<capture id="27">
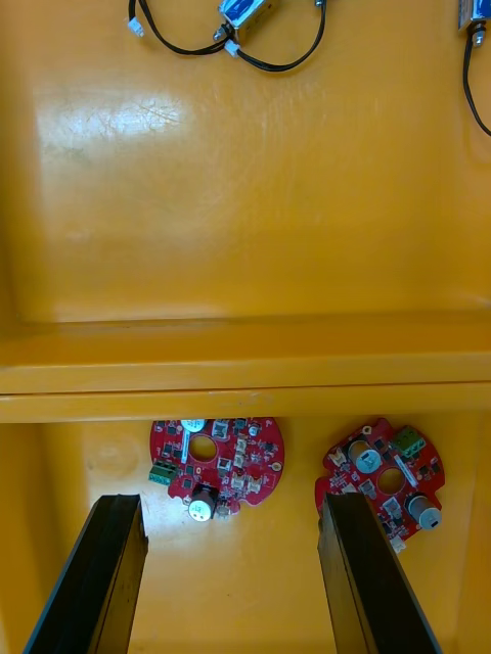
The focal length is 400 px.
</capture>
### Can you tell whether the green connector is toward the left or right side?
right

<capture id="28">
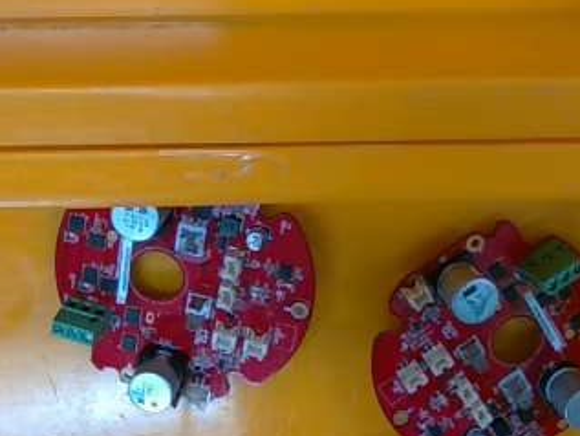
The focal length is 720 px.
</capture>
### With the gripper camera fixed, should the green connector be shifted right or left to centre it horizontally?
left

